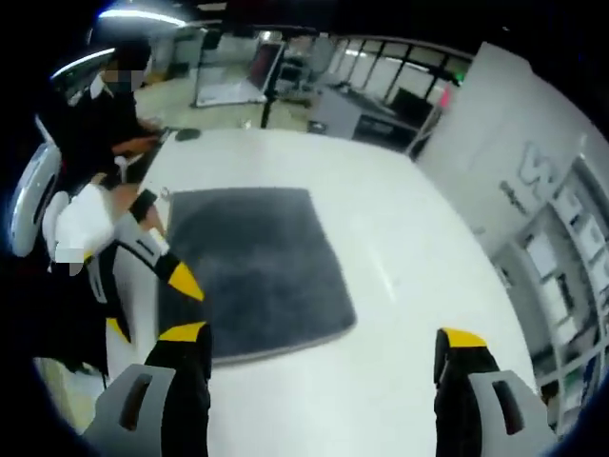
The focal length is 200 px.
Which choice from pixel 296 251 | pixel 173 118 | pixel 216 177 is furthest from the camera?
pixel 173 118

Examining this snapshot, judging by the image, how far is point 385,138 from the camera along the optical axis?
7.387ft

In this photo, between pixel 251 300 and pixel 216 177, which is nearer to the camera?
pixel 251 300

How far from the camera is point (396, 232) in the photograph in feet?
1.732

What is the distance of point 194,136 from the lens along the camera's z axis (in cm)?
56.2

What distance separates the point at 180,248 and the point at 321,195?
0.365 metres

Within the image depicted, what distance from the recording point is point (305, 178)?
1.839 feet

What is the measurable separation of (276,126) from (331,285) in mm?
2634

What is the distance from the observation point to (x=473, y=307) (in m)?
0.437

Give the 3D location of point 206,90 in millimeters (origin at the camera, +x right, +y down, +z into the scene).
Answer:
(-474, -628, 603)

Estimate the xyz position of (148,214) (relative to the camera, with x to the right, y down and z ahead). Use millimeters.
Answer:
(-192, -26, 171)

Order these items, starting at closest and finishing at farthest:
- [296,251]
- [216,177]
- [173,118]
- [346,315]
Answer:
[346,315] < [296,251] < [216,177] < [173,118]

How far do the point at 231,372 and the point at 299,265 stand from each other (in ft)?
0.727

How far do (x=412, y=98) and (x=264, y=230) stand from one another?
3.711m

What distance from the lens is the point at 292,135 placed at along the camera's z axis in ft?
2.425

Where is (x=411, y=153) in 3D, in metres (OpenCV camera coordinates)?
(1.331, -1.173, 2.464)

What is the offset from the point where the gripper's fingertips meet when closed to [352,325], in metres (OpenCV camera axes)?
(0.049, 0.095, 0.192)

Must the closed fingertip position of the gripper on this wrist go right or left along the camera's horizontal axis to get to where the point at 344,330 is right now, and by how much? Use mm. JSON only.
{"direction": "right", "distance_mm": 35}

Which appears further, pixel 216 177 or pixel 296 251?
pixel 216 177

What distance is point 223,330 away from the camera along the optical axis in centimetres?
25.3

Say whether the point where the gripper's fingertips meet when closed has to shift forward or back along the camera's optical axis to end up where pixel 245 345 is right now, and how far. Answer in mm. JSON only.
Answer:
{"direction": "forward", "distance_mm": 122}

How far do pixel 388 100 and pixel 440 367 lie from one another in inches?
181.03

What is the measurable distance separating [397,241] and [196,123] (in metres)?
2.719

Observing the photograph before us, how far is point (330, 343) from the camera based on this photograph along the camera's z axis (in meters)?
0.298

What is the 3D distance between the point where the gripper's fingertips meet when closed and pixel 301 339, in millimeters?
188

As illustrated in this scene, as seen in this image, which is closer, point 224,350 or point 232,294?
point 224,350

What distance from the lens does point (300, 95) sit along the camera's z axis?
3.123 m
